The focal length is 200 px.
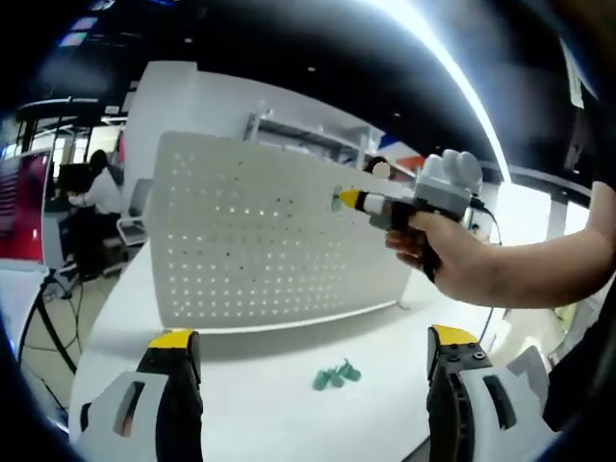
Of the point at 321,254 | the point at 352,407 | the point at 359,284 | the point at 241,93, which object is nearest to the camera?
the point at 352,407

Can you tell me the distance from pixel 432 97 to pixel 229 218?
3.31 m

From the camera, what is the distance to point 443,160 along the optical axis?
0.18 m

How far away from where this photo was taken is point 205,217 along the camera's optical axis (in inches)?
11.75

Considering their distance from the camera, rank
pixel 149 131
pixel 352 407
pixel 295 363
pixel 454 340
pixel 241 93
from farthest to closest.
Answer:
1. pixel 241 93
2. pixel 149 131
3. pixel 295 363
4. pixel 352 407
5. pixel 454 340

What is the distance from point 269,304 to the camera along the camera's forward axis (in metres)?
0.40

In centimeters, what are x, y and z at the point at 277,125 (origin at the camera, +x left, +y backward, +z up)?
(39.8, -216.7, 130.6)

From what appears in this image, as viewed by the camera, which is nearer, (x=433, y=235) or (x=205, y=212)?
(x=433, y=235)

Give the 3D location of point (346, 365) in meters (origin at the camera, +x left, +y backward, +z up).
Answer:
(-0.069, -0.333, -0.249)

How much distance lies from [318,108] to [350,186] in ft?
10.15

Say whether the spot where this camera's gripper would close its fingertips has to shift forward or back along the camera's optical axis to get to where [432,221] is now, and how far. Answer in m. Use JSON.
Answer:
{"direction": "forward", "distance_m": 0.056}

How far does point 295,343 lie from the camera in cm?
39.4

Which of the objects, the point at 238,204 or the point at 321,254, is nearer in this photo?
the point at 238,204

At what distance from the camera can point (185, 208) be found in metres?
0.28

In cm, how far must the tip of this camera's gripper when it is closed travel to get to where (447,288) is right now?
14.8

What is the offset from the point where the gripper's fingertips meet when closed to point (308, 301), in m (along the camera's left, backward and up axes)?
(0.004, -0.325, -0.100)

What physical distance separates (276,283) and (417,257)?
26.7 cm

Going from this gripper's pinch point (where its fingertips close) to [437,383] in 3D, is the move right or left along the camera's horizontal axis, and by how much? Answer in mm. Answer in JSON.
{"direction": "right", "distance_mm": 57}

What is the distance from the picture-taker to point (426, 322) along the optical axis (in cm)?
52.5

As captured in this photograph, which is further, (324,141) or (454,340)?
(324,141)

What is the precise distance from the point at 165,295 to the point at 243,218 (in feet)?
0.68

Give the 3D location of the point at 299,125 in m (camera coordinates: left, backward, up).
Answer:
(0.135, -2.193, 1.309)

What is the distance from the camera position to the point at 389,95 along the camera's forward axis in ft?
7.93

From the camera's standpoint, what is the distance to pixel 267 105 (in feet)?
8.06

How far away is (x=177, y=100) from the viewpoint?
1.78 m

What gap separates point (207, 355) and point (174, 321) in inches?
3.71

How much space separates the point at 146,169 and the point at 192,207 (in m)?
2.54
